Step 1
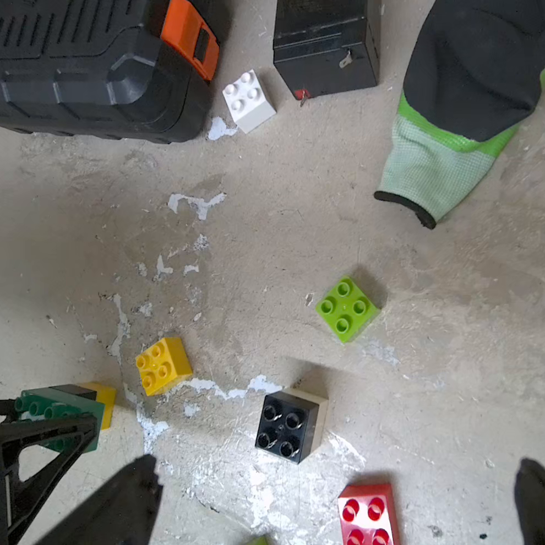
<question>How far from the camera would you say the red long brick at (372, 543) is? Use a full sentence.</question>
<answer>Relative to the camera, the red long brick at (372, 543) sits at a depth of 22.2 cm.</answer>
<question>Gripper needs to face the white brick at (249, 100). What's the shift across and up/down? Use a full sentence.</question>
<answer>The planar move that aligns the end effector with the white brick at (249, 100) is 6.7 cm to the left and 6.9 cm up.</answer>
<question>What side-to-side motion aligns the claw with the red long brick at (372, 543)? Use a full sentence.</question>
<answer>The arm's lateral step to align the jaws with the red long brick at (372, 543) is 2.6 cm to the right.</answer>
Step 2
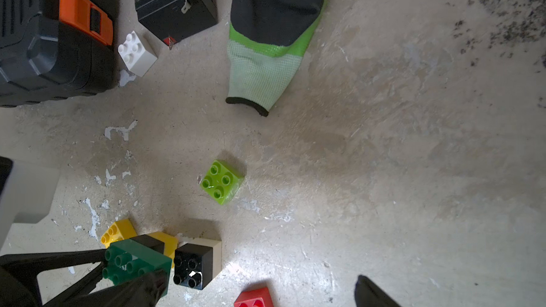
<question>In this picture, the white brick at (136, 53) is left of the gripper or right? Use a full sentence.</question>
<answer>With respect to the fingers, the white brick at (136, 53) is located on the left.</answer>
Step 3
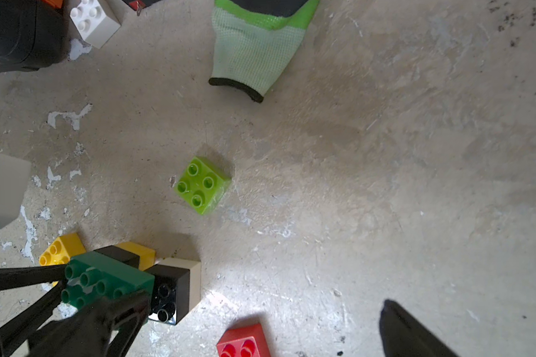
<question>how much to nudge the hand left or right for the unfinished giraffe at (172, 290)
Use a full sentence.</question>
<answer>Seen from the wrist camera, the unfinished giraffe at (172, 290) is offset from the fingertips by 4.8 cm to the left.</answer>
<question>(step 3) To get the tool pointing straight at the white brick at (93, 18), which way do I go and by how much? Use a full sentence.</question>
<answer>Centering the claw on the white brick at (93, 18) means moving it 13.5 cm to the left and 8.0 cm up.</answer>
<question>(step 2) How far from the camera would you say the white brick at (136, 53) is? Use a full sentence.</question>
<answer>The range from the camera to the white brick at (136, 53) is 24.4 cm.</answer>
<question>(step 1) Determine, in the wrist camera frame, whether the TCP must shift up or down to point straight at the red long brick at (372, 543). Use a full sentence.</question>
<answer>To face the red long brick at (372, 543) head-on, the arm should shift in its camera frame down.</answer>
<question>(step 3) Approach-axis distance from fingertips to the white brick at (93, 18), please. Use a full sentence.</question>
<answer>Moving straight along its axis, the tool tip reaches the level of the white brick at (93, 18) after 21.8 cm.</answer>
